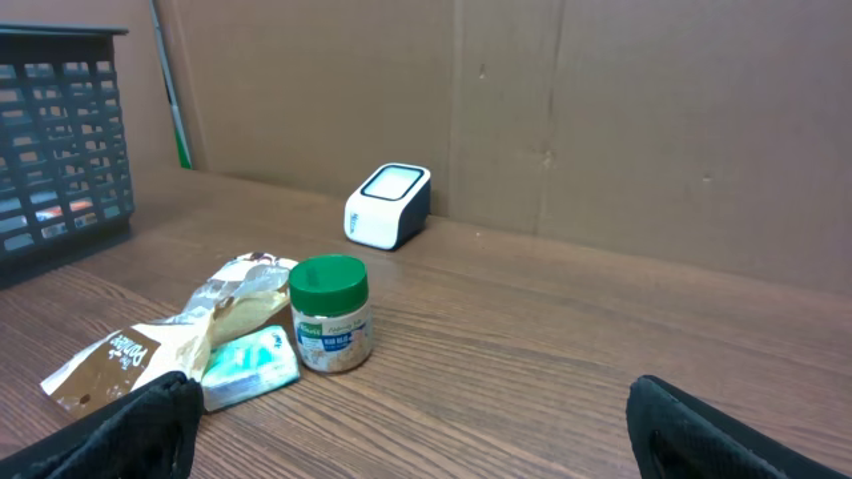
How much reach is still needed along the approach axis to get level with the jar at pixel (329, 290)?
0.221 m or so.

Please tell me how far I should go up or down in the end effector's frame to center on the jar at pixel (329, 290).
You'd move 0.109 m down.

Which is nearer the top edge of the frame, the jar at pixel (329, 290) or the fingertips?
The jar at pixel (329, 290) is nearer the top of the frame than the fingertips.

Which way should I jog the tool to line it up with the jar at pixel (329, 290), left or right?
left

